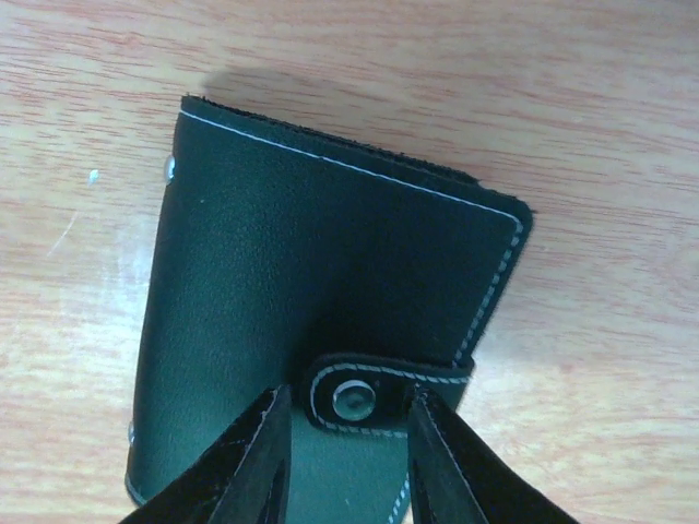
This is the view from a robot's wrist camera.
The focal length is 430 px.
Rejecting the object shown higher in the frame, which of the wallet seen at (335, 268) or the shiny metal snap stud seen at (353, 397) would be chosen?
Answer: the shiny metal snap stud
After a quarter turn clockwise of the image, which of the shiny metal snap stud or the wallet lies closer to the right edge?
Answer: the wallet
